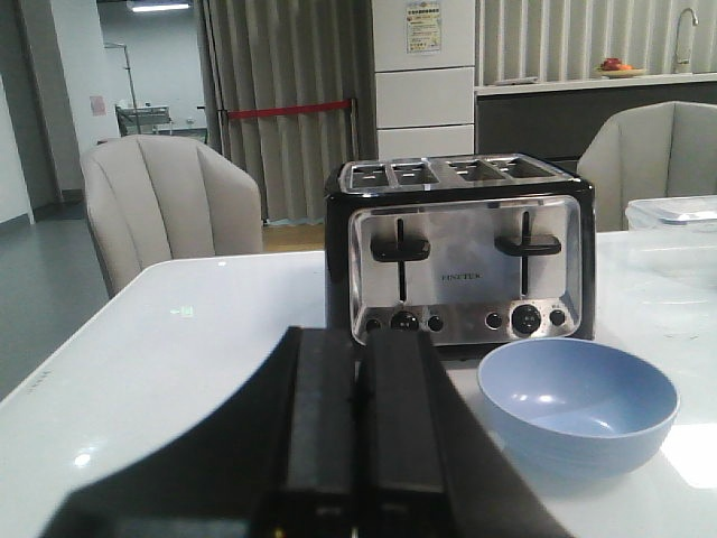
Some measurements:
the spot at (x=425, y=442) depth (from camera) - 8 centimetres.
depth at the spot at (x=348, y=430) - 8 centimetres.
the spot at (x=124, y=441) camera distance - 46 centimetres.
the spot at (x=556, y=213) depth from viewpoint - 50 centimetres.
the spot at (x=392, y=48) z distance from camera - 333 centimetres.
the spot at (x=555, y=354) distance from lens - 46 centimetres.
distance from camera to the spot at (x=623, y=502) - 36 centimetres.
